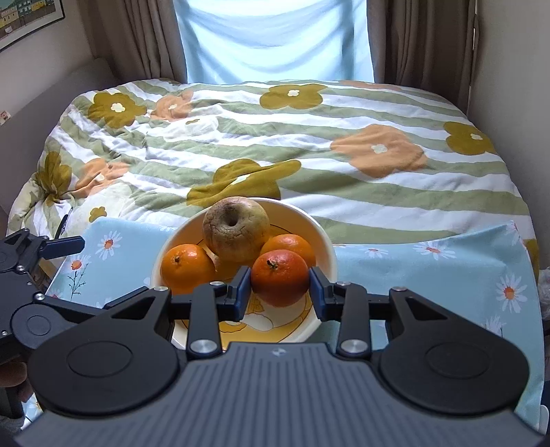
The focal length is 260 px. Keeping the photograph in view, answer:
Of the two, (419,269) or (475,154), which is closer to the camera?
(419,269)

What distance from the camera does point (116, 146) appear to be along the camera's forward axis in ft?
3.002

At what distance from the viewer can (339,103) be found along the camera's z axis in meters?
0.897

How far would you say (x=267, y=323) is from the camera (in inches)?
9.38

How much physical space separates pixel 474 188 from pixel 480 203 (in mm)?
56

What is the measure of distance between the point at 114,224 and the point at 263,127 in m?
0.621

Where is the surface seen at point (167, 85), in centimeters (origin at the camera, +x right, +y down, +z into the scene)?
(-64.3, -73.7, 126.5)

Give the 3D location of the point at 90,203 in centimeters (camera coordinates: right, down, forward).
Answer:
(-61.9, -2.8, 68.0)

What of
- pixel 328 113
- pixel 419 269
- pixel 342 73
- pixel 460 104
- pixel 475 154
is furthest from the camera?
pixel 342 73

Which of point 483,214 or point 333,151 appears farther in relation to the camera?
point 333,151

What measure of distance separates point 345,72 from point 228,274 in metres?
1.405

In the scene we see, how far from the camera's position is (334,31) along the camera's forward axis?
43.92 inches

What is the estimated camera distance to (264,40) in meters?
1.220

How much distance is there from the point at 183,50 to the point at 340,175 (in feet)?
4.409

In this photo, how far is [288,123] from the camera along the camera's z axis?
844 mm

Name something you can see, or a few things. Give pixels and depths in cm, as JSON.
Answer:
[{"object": "apple", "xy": [235, 229], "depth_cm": 25.4}, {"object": "striped flowered quilt", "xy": [309, 138], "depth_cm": 78.1}, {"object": "bowl", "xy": [327, 248], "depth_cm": 25.6}]

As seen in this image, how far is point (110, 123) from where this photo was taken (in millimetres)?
949

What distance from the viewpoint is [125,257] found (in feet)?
1.053
